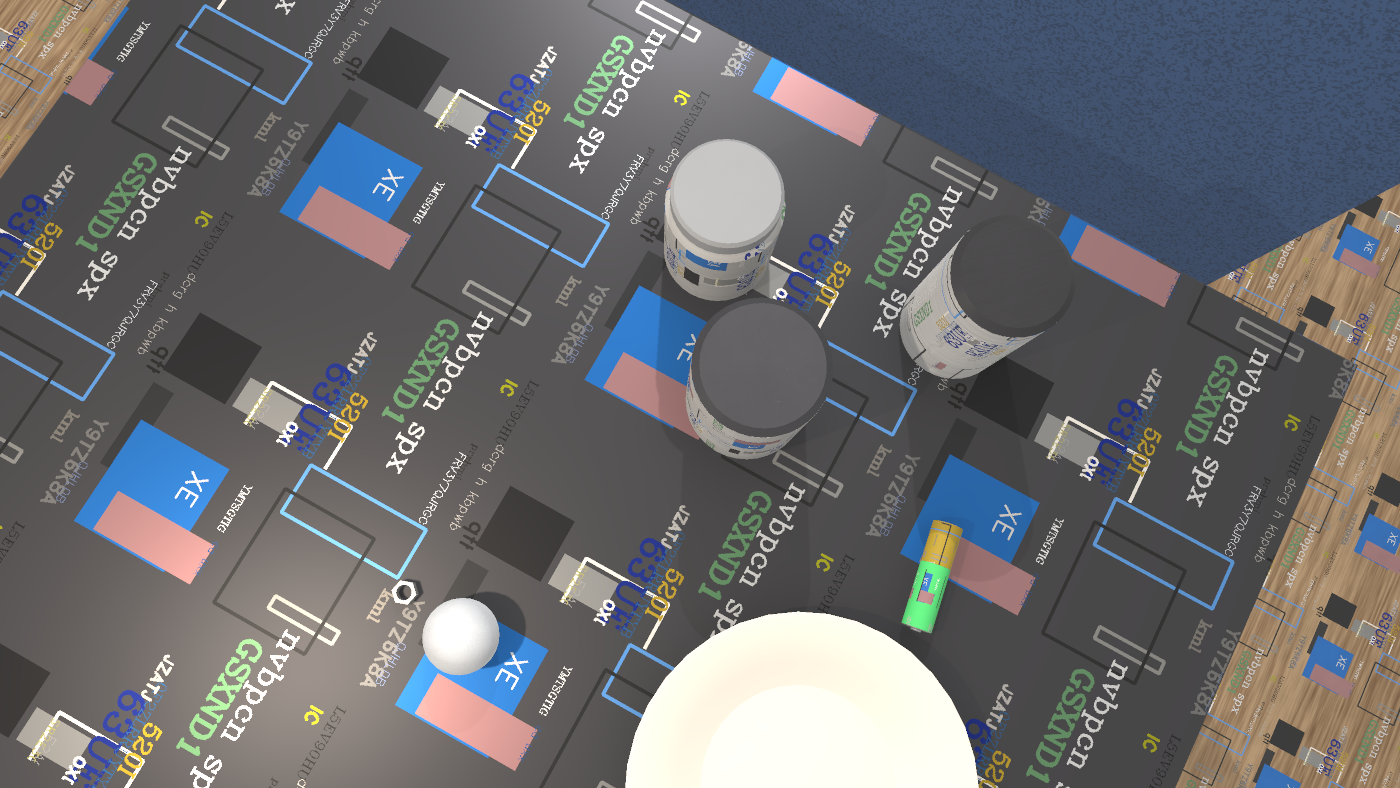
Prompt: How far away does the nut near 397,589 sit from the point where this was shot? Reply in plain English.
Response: 0.602 meters.

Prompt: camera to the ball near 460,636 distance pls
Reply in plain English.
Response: That's 0.563 meters.

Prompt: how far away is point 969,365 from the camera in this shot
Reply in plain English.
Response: 0.599 meters or so.

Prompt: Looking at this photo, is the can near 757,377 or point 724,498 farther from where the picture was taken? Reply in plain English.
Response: That's point 724,498.

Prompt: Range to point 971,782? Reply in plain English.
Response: It's 0.580 meters away.

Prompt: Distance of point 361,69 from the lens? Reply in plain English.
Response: Looks like 0.663 meters.

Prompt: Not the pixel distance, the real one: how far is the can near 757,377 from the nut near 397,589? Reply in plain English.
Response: Close to 0.253 meters.

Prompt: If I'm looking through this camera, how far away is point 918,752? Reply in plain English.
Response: Around 0.594 meters.

